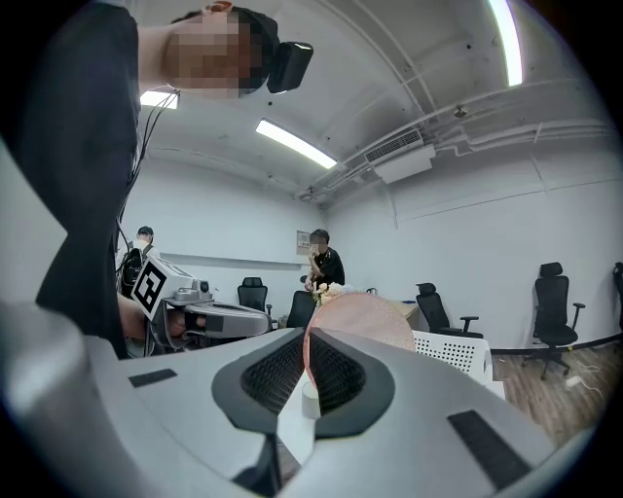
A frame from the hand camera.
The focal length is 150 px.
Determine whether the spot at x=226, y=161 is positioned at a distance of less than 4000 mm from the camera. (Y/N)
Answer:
Y
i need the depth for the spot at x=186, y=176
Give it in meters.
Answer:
About 1.956 m from the camera.
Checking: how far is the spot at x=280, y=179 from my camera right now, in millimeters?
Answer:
2639 mm.
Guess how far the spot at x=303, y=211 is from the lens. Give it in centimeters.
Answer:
Around 348.7 cm.
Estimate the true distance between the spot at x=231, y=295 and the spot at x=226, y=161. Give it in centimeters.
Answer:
I get 226.1 cm.
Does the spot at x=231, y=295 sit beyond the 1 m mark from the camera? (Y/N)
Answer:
Y
